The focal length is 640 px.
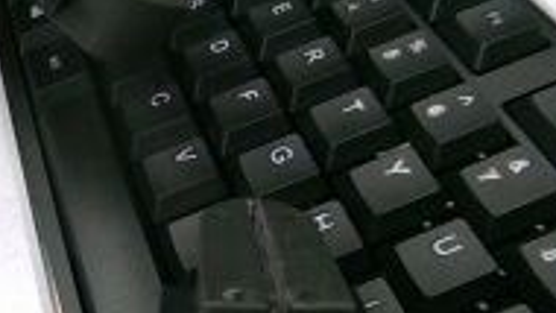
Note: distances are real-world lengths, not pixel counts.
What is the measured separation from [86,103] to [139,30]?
0.122 ft

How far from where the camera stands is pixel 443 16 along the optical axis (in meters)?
0.16

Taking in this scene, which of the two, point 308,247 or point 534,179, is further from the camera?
point 534,179

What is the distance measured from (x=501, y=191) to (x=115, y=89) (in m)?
0.09

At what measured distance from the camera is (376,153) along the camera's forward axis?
14.2 cm

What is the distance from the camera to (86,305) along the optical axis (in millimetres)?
126

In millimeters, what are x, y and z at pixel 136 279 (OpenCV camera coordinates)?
(-29, 25, 125)

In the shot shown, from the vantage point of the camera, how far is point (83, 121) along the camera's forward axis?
0.499 feet

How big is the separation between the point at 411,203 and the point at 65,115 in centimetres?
8.4

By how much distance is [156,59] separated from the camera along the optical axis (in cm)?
16.1

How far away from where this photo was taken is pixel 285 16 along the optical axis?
0.543 feet

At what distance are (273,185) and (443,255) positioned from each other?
0.118 feet

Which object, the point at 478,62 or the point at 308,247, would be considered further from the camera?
the point at 478,62

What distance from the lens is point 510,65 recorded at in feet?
0.50

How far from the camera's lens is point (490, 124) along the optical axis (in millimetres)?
138

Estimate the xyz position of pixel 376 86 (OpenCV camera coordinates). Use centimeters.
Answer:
(2.2, -1.6, 15.2)
